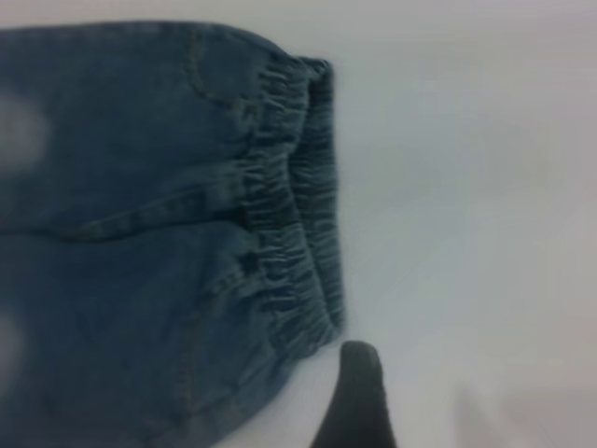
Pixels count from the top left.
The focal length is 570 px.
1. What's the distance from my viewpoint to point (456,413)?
14 in
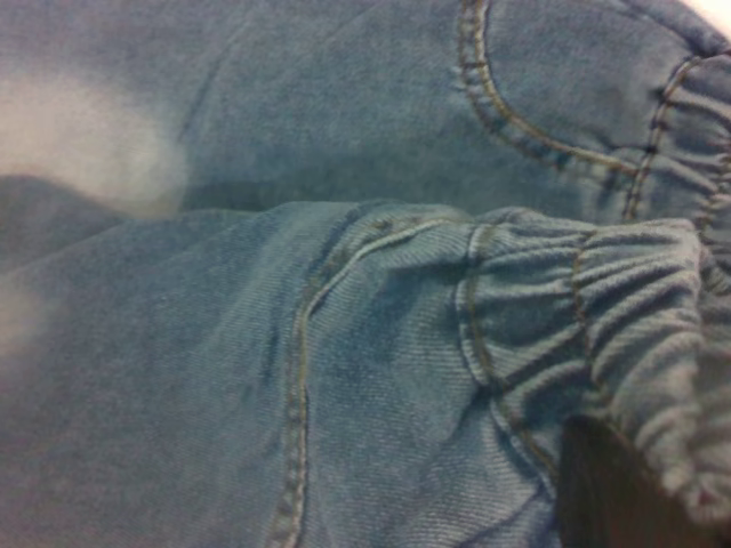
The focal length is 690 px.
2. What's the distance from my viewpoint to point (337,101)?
12 in
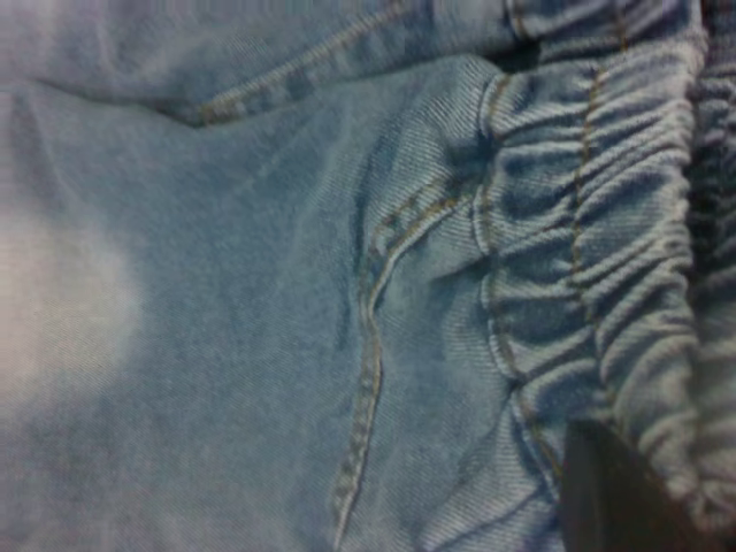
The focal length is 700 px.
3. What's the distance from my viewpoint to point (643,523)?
4 in
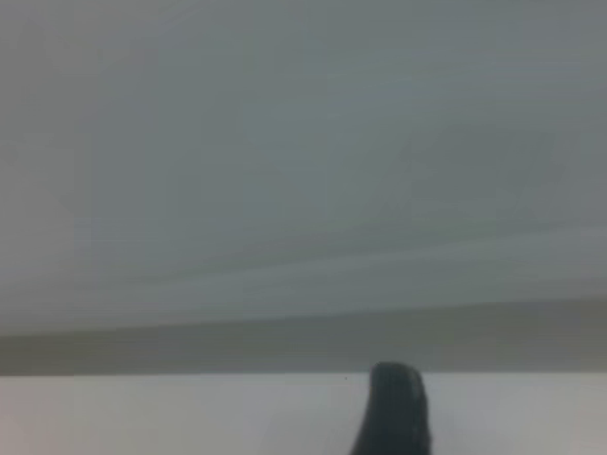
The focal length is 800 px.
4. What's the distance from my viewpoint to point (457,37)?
14 in
